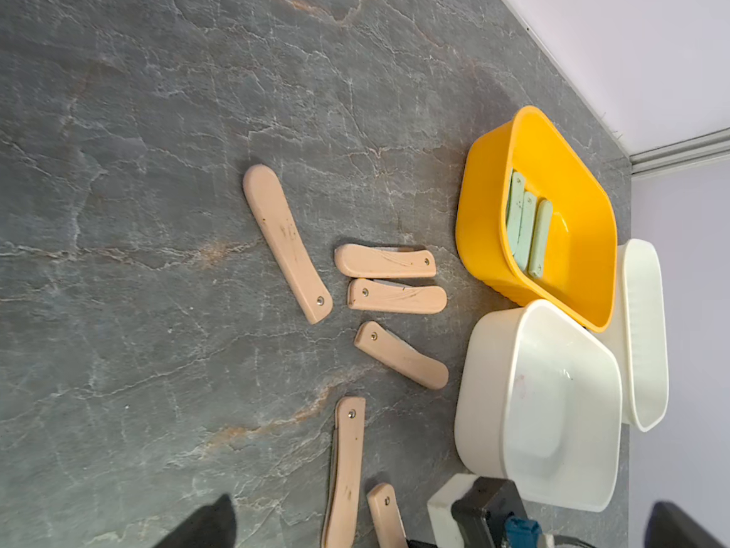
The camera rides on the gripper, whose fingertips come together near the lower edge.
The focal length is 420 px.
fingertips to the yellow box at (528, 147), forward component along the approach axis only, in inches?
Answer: 15.6 inches.
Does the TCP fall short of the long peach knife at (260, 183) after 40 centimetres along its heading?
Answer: No.
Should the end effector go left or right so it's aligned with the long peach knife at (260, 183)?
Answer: Left.
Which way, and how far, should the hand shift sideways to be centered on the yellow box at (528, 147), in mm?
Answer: 107 millimetres to the right.
